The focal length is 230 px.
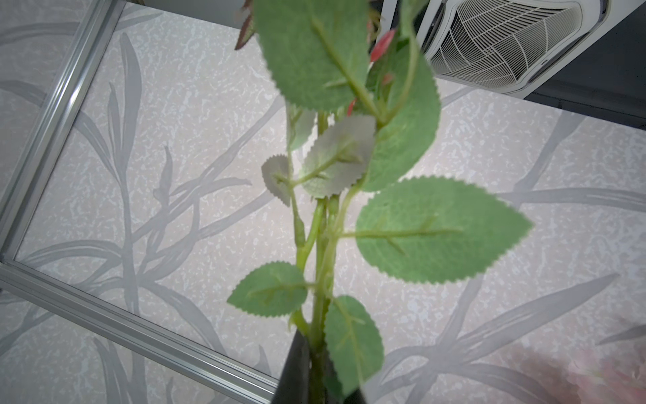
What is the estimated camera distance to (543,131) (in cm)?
38.3

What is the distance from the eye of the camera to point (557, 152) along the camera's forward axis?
1.240 feet

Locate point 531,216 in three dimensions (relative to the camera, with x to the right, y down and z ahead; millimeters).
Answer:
(356, 20, 372)

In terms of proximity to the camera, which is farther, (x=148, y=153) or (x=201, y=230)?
(x=148, y=153)

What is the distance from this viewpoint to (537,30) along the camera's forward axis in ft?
4.313

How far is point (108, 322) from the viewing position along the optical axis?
0.381 metres

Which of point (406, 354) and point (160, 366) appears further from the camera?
point (160, 366)

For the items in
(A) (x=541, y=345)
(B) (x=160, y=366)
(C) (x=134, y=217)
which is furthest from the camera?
(C) (x=134, y=217)

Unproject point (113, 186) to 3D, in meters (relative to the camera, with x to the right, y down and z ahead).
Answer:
(-0.392, -0.031, 0.442)

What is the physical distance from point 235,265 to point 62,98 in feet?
1.498

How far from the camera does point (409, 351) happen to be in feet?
1.200

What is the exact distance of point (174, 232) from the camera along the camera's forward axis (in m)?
0.422

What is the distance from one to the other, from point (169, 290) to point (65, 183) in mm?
298

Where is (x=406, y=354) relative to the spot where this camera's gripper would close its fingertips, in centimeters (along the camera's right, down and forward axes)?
(14.8, 17.5, 27.0)

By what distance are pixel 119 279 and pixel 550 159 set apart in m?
0.781

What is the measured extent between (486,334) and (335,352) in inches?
16.41

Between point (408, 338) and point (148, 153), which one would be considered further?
point (148, 153)

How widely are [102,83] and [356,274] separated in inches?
24.62

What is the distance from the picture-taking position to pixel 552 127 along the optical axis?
0.382 metres

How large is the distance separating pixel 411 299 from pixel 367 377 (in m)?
0.352

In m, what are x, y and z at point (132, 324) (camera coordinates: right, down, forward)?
(-0.308, 0.189, 0.381)

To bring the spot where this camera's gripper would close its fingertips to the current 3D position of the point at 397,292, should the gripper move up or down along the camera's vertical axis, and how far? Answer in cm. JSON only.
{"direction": "down", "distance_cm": 8.7}

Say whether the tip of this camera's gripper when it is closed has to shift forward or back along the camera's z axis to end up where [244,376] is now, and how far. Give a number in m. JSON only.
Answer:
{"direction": "forward", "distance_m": 0.264}

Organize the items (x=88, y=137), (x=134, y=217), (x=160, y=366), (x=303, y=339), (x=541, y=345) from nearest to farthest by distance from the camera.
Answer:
(x=303, y=339) < (x=541, y=345) < (x=160, y=366) < (x=134, y=217) < (x=88, y=137)

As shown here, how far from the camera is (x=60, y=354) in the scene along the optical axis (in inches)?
16.02

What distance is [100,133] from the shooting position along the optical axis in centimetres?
45.8

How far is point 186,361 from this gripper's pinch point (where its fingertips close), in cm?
38.5
